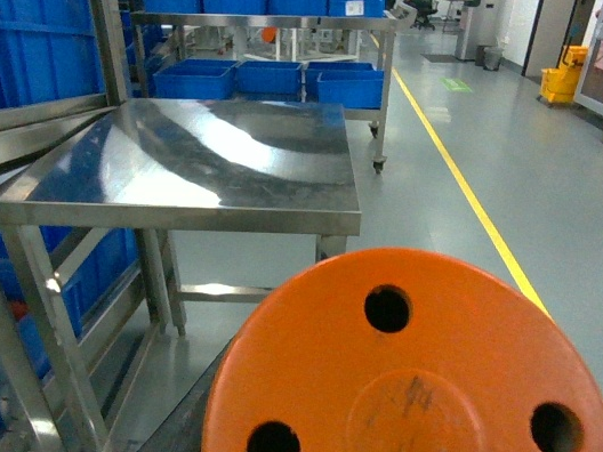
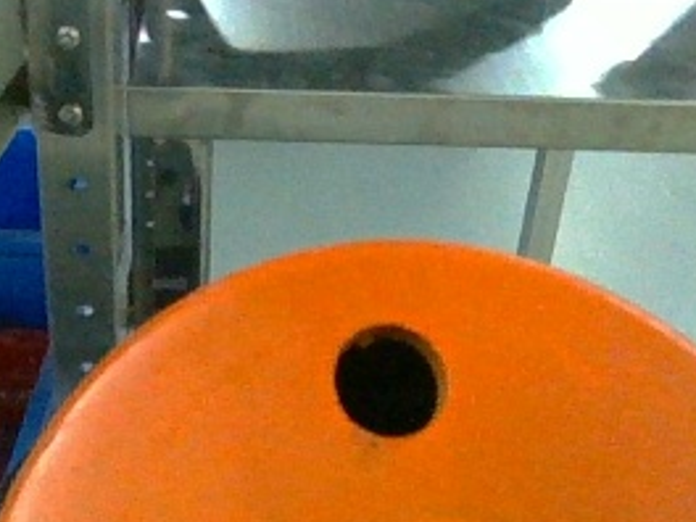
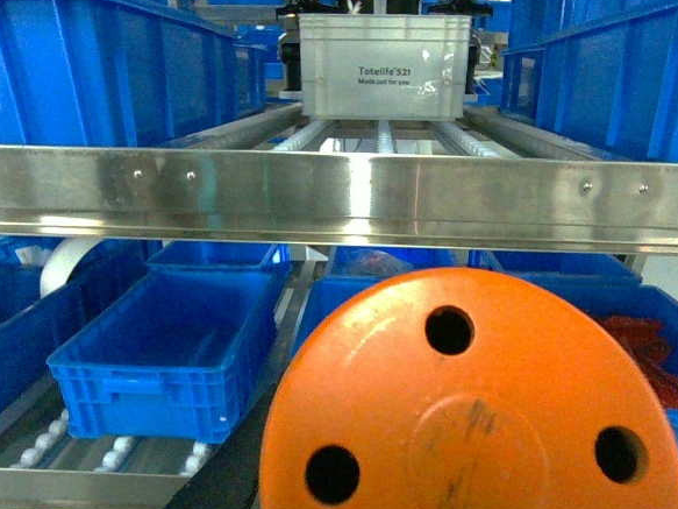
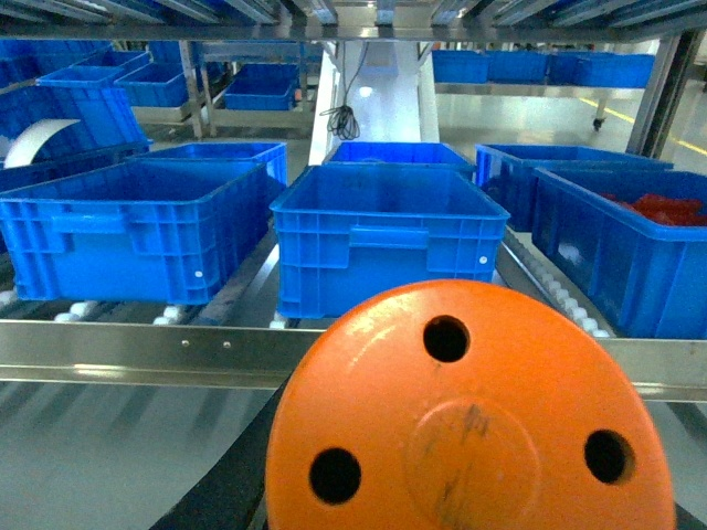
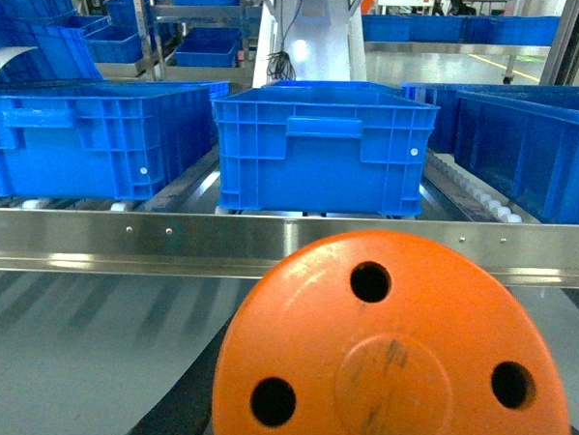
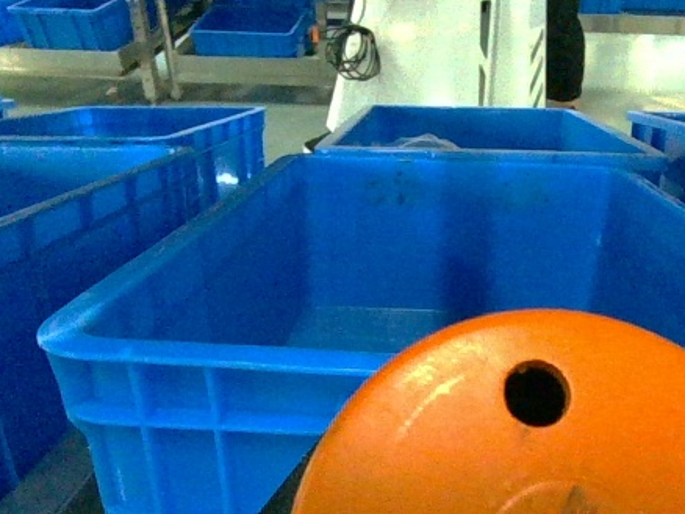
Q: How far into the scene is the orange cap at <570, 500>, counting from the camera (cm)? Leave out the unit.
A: 6.0
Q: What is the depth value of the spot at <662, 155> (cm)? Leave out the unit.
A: 59.3
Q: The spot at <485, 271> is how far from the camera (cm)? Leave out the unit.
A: 61.3
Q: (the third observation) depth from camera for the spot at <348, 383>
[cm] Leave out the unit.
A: 7.3
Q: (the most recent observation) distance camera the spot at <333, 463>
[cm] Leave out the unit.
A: 6.9
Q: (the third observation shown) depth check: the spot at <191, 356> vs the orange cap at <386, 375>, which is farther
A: spot at <191, 356>
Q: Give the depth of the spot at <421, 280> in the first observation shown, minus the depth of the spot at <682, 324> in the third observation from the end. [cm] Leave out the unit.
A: -54.1
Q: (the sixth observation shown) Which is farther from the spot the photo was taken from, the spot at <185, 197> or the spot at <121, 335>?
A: spot at <185, 197>
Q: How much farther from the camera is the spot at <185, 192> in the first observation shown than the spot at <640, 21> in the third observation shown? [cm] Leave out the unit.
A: 17.8
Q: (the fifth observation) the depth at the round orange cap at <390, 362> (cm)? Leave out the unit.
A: 6.7
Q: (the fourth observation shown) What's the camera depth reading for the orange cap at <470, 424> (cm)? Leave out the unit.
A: 6.9
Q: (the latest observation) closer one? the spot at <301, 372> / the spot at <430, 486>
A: spot at <430, 486>
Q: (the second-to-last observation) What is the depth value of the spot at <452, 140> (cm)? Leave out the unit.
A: 96.9
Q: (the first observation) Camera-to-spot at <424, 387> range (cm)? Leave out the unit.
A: 6.9
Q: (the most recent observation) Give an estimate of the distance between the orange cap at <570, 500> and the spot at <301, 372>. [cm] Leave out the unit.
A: 15.1
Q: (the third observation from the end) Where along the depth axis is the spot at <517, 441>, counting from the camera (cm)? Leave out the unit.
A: 6.8
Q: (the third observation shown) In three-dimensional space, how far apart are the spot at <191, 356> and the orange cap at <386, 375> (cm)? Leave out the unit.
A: 112.3
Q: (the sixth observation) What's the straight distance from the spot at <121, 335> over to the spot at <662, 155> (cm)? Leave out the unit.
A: 53.5
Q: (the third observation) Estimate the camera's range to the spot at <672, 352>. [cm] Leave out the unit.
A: 101.1
